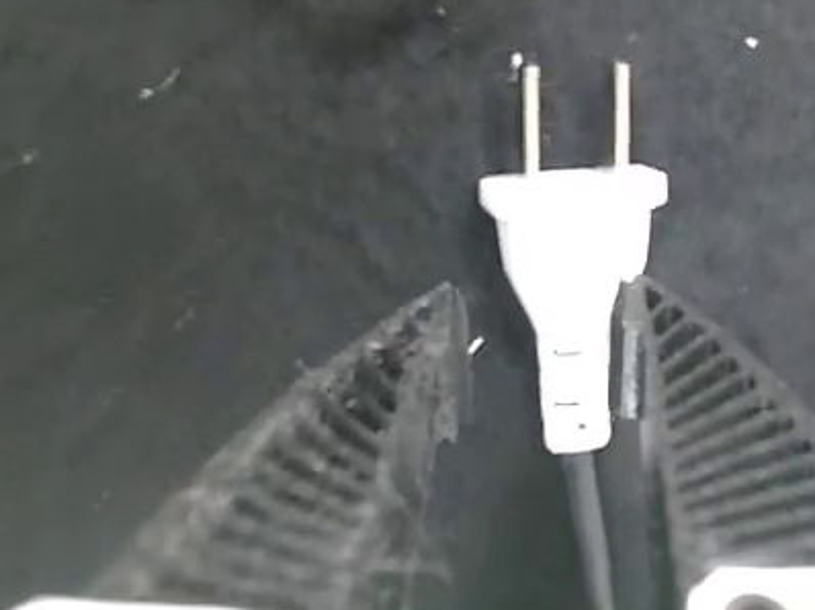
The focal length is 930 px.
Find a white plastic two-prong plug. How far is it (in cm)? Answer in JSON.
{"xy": [572, 224], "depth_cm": 12.0}
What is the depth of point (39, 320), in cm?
12.4
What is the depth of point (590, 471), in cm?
13.5
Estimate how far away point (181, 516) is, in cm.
8.6
